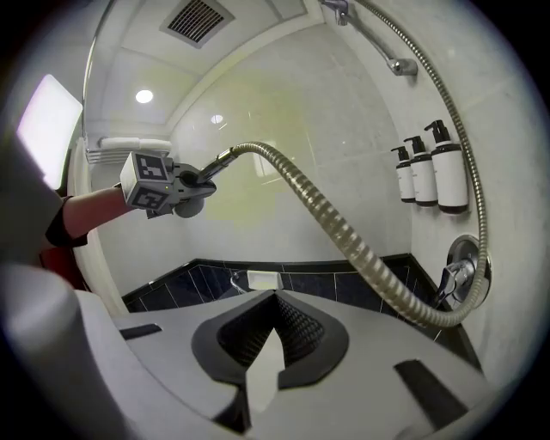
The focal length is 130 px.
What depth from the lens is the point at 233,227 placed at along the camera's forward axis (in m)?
0.750

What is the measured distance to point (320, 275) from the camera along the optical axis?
1.921 feet

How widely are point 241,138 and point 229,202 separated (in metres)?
0.351

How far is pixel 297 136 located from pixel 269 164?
173mm

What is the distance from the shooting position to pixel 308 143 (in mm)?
461

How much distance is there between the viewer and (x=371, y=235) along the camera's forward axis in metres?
0.444

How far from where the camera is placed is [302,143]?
0.469 meters

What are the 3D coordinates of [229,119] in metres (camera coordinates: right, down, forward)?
(-0.255, -0.568, 0.577)

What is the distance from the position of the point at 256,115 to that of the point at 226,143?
0.226 meters

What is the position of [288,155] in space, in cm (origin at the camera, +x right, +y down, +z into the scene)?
(5.0, -28.8, 50.8)

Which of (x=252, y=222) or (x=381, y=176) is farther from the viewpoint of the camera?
(x=252, y=222)

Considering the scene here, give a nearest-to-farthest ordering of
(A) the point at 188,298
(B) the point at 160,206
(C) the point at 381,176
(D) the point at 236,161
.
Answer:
(B) the point at 160,206
(C) the point at 381,176
(D) the point at 236,161
(A) the point at 188,298

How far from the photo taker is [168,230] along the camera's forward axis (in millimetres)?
902

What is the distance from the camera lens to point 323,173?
18.47 inches

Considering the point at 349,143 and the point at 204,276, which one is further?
the point at 204,276

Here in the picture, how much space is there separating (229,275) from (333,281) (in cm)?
71.2

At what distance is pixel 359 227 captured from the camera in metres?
0.459
